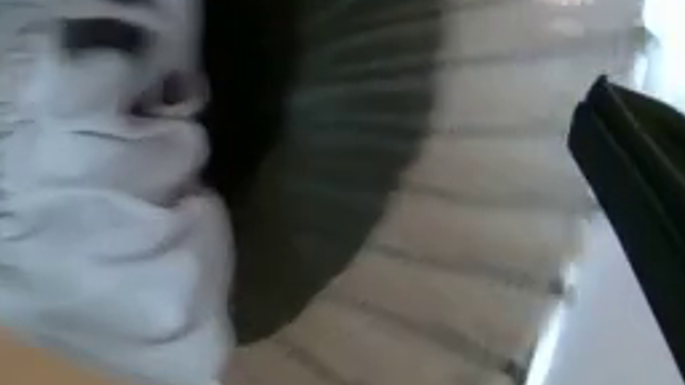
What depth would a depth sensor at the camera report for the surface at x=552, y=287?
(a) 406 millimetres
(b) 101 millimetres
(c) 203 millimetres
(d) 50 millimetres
(a) 406 millimetres

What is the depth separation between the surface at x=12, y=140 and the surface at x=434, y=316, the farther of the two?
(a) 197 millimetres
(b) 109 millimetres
(a) 197 millimetres

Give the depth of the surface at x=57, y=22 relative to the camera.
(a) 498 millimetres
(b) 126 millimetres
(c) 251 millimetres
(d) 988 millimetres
(c) 251 millimetres

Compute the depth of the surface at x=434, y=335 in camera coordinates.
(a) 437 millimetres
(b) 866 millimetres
(a) 437 millimetres

